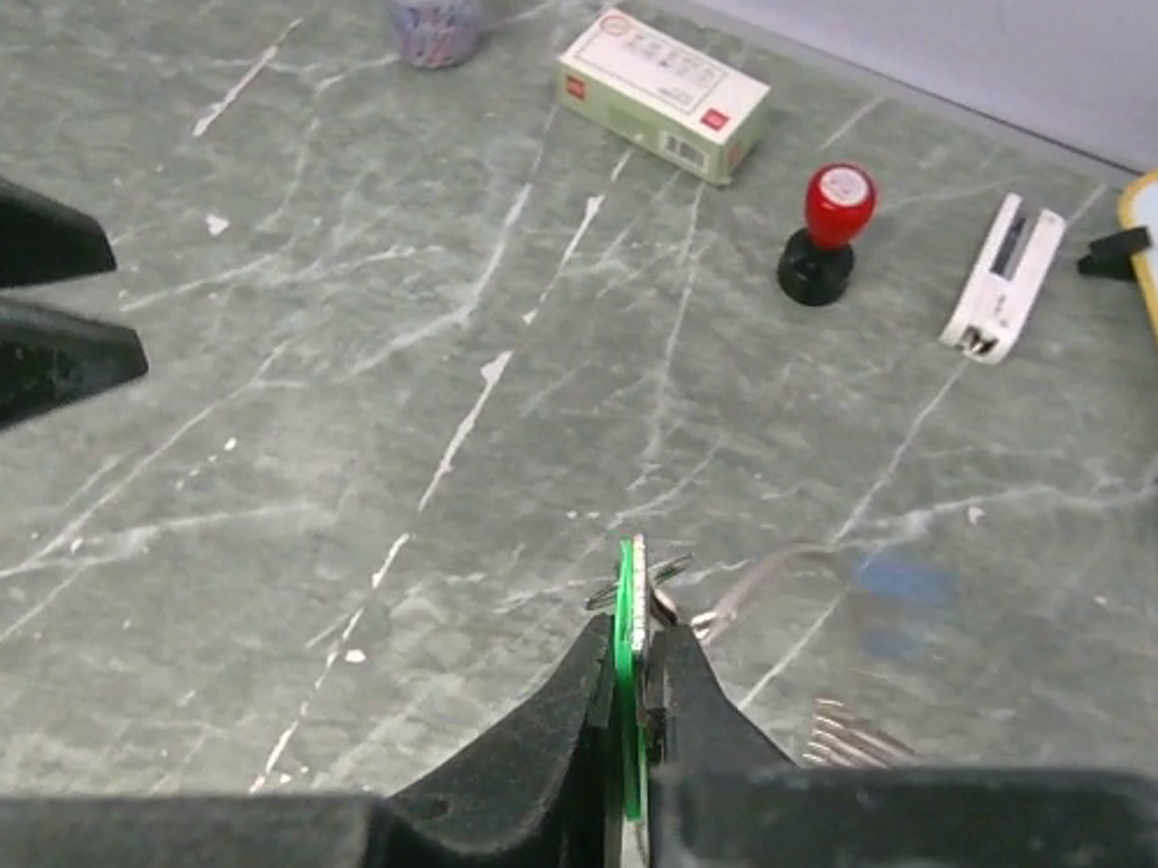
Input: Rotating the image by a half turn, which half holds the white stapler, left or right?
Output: left
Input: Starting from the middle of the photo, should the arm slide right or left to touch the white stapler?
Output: right
